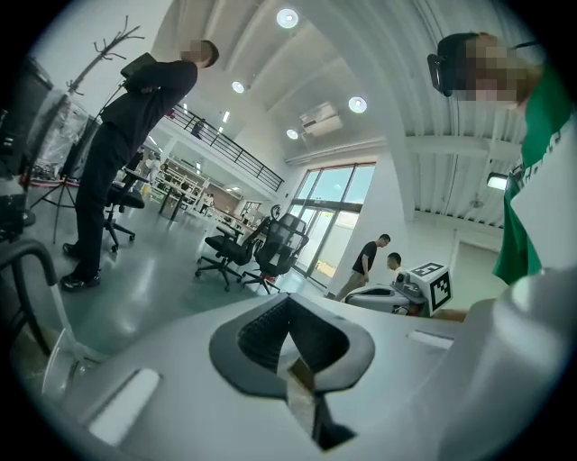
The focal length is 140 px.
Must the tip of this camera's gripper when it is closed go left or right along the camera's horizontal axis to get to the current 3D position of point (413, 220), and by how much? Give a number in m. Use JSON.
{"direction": "right", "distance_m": 2.732}

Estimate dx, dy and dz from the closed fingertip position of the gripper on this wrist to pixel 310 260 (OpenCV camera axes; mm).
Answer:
(760, 1037, 4308)

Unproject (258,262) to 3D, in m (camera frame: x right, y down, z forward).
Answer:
(-0.382, 0.452, 1.725)

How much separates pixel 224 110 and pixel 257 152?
2389 millimetres

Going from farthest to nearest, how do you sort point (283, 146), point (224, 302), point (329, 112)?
point (283, 146) → point (329, 112) → point (224, 302)

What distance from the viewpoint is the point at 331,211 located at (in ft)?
15.079

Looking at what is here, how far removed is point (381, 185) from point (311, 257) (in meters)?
3.081

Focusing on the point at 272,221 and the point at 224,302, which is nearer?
the point at 224,302

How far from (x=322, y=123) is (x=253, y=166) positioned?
339.6cm

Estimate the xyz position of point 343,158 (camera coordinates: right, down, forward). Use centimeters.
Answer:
(211.6, -264.4, 464.7)

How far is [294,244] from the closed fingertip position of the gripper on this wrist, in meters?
1.554

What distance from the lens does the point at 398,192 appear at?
2804 millimetres

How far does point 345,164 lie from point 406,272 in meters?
5.702

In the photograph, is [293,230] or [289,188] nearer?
[293,230]

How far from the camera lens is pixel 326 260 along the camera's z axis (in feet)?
13.122

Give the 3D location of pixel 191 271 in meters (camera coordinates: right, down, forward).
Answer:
(-1.123, 0.511, 1.362)

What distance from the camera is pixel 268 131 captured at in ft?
18.503

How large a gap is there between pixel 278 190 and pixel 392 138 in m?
6.163

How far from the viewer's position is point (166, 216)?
261.6 centimetres

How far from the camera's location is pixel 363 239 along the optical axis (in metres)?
3.095

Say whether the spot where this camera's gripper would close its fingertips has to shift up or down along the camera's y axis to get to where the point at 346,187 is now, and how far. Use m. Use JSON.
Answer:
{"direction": "up", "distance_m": 1.479}

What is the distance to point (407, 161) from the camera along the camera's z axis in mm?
1288

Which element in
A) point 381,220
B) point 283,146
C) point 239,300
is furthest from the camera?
point 283,146

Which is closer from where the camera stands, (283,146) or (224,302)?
(224,302)

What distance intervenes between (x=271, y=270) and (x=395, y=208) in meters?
3.154

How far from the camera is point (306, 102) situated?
12.632 ft

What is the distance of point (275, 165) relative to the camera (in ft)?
21.719
